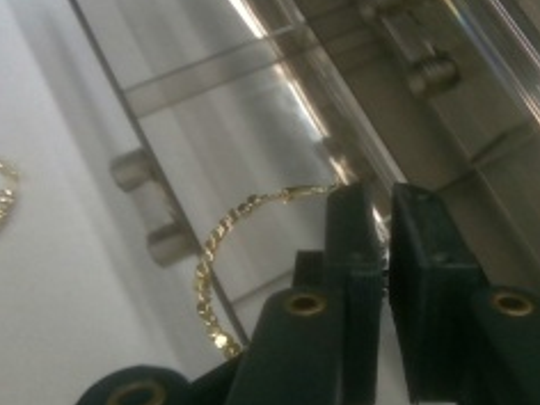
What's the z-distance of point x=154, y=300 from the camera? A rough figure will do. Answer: 184 mm
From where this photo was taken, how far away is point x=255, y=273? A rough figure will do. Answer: 192 mm
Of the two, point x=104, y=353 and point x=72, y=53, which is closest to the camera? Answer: Point x=104, y=353
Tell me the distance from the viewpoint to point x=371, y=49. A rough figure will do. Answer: 159 mm
